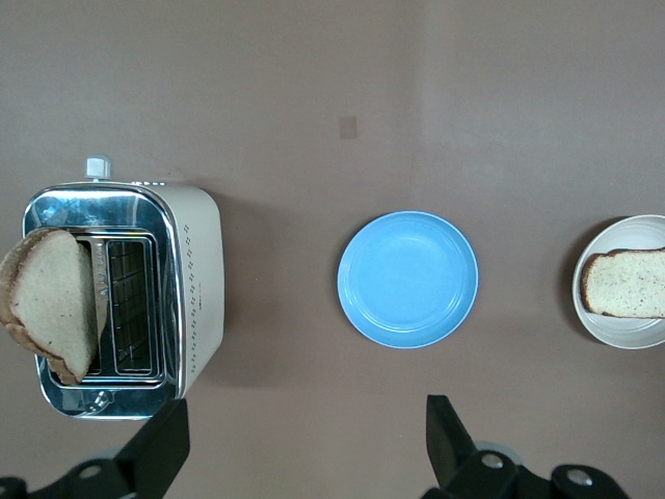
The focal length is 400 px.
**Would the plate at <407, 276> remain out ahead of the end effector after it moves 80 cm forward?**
No

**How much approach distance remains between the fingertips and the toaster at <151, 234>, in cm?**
Still 23.2 cm.

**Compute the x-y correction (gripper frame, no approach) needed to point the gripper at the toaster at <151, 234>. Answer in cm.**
The gripper should go 17.0 cm left and 6.1 cm up.

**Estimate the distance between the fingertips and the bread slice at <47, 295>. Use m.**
The gap is 0.314 m.

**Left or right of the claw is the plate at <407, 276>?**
Right, I think.

